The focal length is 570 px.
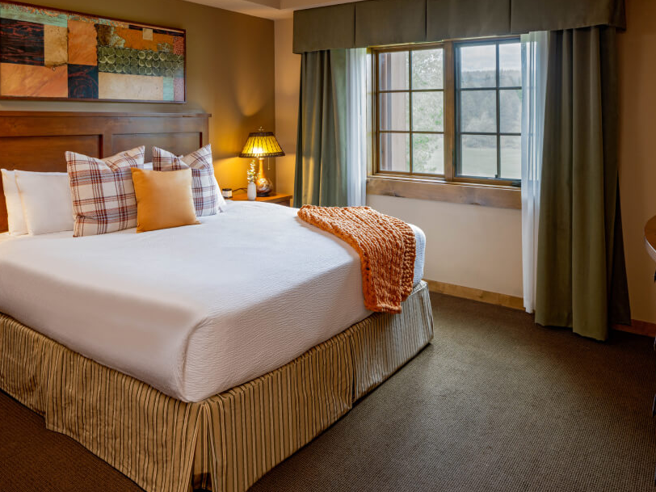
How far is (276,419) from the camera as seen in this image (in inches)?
86.4

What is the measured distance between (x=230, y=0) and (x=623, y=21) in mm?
2648

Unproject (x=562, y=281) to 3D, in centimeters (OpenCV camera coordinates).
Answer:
(151, 23, 368)

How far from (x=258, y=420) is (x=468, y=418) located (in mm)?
1048

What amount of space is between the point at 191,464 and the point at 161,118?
279cm

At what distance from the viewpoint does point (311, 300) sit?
234cm

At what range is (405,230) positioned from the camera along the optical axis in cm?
310

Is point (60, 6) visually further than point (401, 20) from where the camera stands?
No

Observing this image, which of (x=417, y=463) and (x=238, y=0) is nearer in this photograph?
(x=417, y=463)

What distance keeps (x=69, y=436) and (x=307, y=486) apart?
1.07 m

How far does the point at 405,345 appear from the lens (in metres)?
3.14

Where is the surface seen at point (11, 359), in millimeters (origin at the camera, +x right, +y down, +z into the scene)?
(-1501, 537, 2675)

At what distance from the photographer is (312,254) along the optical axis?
2.62 meters

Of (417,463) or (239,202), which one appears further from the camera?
(239,202)

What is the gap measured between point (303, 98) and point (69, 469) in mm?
3475

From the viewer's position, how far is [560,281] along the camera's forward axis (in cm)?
369

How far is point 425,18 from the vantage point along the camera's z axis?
4054 mm

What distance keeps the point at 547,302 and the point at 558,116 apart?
1.18 meters

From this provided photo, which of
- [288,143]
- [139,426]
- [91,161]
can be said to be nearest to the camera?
[139,426]

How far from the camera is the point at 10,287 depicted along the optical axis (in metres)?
2.61

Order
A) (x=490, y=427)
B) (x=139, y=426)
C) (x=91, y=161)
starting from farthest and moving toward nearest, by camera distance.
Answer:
(x=91, y=161), (x=490, y=427), (x=139, y=426)

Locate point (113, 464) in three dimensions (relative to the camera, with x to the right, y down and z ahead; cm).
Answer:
(-84, 85, 220)

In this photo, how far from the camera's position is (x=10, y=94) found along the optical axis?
3.23 metres
